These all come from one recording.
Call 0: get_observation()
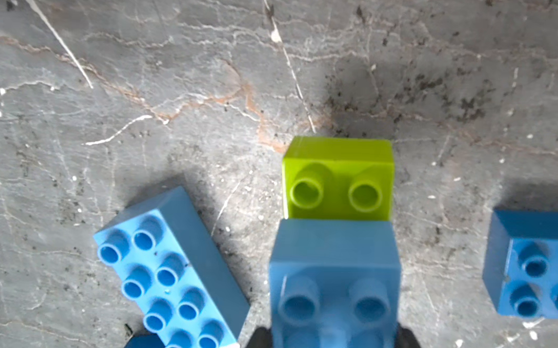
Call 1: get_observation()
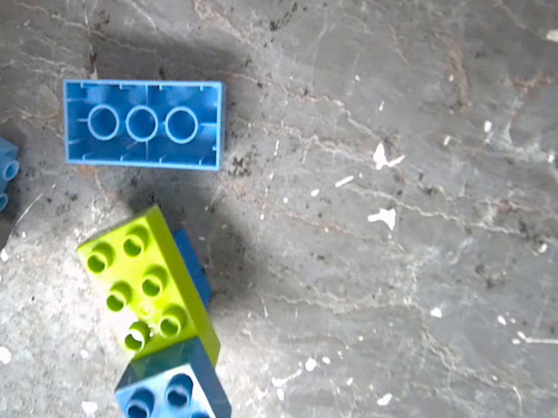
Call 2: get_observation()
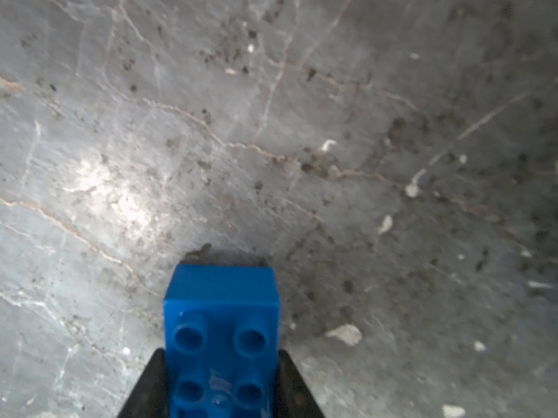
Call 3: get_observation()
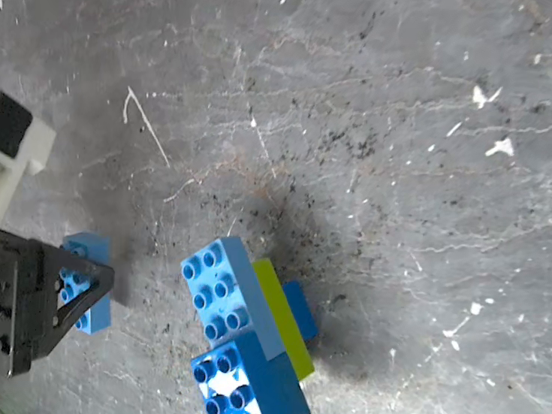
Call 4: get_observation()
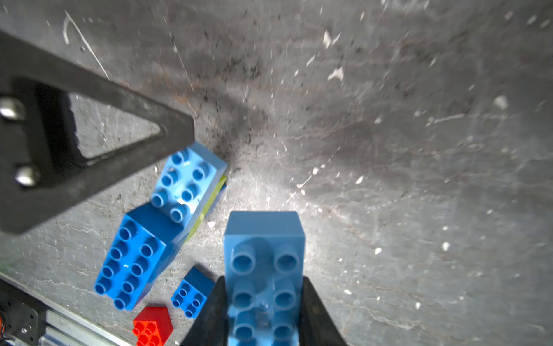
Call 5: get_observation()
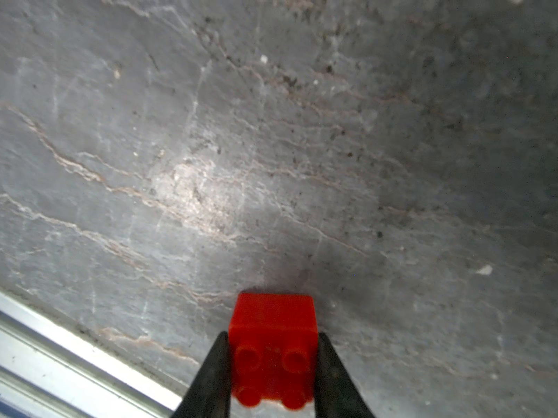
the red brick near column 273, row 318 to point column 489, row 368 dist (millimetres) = 105
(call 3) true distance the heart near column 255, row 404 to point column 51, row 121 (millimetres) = 309
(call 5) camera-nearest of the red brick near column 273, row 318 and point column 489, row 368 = red brick near column 273, row 318
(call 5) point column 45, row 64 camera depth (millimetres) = 82
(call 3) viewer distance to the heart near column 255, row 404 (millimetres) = 233
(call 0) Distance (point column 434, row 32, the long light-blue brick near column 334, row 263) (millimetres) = 80
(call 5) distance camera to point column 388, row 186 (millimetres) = 88
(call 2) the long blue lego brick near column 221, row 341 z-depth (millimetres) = 79
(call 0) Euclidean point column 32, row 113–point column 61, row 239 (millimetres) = 56
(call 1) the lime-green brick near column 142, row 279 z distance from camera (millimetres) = 178
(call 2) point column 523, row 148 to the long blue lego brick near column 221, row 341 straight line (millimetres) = 98
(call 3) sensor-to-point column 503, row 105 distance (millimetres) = 246
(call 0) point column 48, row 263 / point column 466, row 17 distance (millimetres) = 209
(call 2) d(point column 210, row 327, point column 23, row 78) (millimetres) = 84
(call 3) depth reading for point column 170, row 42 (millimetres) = 349
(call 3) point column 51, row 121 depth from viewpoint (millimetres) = 423
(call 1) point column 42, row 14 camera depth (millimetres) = 195
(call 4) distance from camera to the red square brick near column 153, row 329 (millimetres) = 210
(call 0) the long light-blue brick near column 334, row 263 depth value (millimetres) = 84
